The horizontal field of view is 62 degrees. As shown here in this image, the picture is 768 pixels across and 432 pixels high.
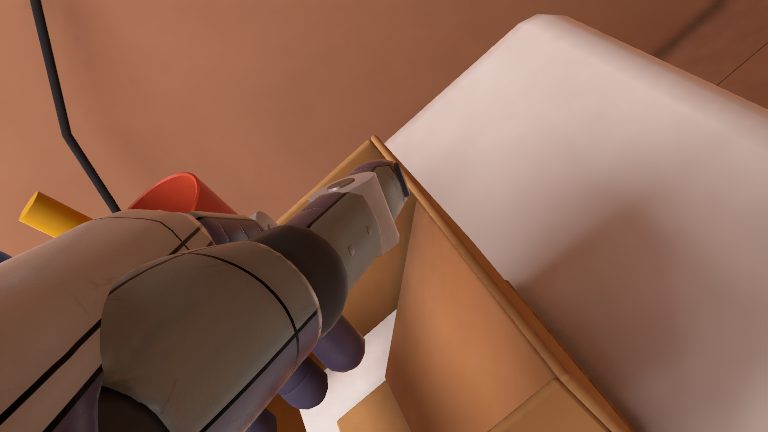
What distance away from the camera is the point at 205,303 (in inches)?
3.51

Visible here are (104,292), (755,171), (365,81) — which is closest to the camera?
(104,292)

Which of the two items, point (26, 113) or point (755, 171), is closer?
point (755, 171)

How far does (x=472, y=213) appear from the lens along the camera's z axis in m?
0.415

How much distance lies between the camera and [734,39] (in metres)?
1.475

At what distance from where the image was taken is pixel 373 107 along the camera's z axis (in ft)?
4.534

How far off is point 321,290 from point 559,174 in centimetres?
30.7

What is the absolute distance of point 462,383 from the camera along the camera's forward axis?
0.892ft

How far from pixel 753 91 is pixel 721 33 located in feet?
0.721

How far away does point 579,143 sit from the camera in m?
0.395

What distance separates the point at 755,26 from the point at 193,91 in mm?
1262

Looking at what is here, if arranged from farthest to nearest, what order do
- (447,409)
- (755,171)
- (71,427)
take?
(755,171) > (447,409) > (71,427)

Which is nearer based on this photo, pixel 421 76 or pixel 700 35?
pixel 421 76

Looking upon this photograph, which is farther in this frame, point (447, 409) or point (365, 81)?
point (365, 81)

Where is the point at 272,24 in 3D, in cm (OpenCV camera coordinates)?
(-21.3, -36.6, 121.3)

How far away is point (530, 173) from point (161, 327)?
347mm

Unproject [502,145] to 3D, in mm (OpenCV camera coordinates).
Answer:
(81, -48, 435)

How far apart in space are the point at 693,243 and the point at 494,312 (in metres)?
0.133

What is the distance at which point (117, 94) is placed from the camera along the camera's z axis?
118.0 centimetres

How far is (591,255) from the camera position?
1.127 feet

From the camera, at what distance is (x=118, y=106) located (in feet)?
3.910

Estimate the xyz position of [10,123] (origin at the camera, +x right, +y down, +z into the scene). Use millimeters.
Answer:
(-673, -167, 1141)

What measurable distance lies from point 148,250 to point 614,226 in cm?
29.3
